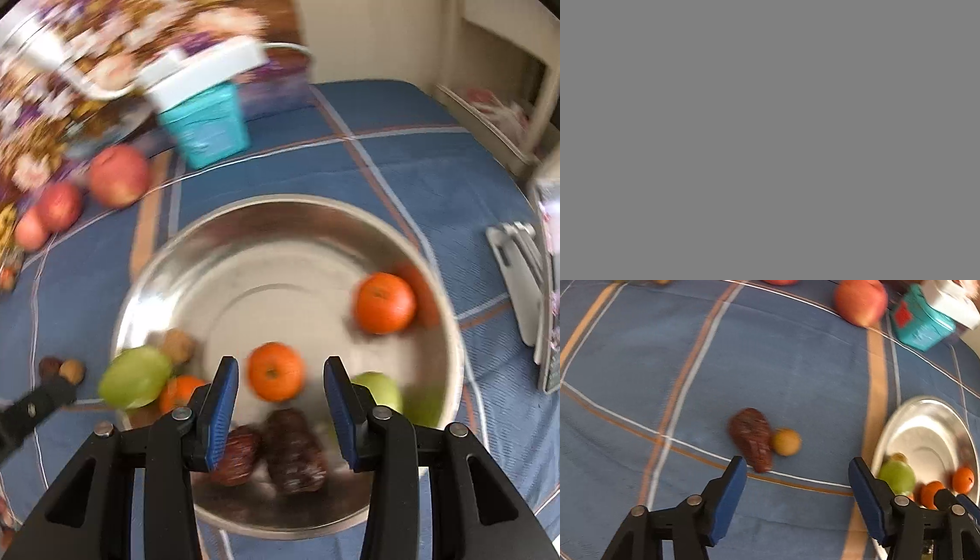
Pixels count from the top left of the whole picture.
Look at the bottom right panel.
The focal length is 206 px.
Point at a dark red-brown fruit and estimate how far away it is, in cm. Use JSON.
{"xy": [752, 437], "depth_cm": 16.1}
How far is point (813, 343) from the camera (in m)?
0.234
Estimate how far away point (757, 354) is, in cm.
21.2
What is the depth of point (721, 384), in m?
0.193
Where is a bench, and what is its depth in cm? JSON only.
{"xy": [758, 357], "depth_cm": 21.1}
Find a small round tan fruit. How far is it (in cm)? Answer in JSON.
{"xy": [787, 441], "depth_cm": 17.2}
